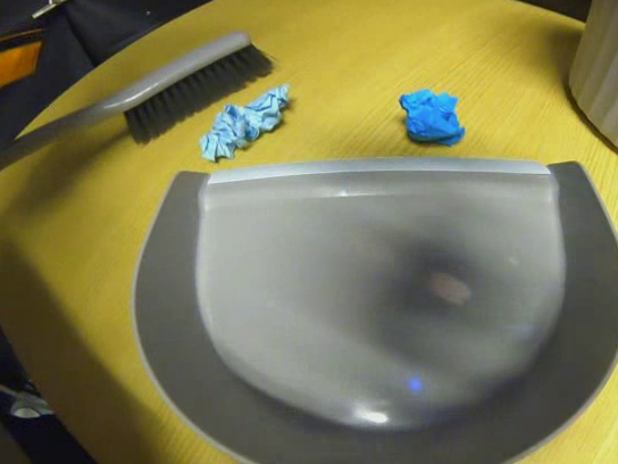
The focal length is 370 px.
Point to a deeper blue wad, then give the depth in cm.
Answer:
(432, 116), 20.7 cm

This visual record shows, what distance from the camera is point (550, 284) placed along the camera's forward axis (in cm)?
13.6

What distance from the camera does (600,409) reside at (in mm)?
118

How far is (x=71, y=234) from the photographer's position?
27.5cm

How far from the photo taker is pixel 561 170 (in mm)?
150

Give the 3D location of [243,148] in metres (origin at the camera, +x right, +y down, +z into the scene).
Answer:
(-0.049, -0.070, 0.260)

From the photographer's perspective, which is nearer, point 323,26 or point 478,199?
point 478,199

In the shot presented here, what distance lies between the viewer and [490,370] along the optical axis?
12.7cm

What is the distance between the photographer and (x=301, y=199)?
0.18 metres

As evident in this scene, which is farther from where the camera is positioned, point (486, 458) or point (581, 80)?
point (581, 80)

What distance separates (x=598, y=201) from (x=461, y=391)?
114 millimetres

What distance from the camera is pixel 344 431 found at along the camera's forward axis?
12.5 centimetres

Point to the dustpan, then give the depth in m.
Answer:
(376, 292), 0.156 m

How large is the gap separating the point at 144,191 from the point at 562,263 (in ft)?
0.93

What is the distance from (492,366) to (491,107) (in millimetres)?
205

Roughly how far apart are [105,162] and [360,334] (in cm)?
30.4

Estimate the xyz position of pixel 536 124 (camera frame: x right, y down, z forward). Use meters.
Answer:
(0.155, -0.095, 0.212)

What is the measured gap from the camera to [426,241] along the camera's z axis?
0.16 meters

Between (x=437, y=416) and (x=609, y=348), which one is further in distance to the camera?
(x=437, y=416)

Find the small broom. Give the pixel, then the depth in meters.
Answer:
[149, 98], 0.275 meters

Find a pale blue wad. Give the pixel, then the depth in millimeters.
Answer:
(243, 123), 248 millimeters
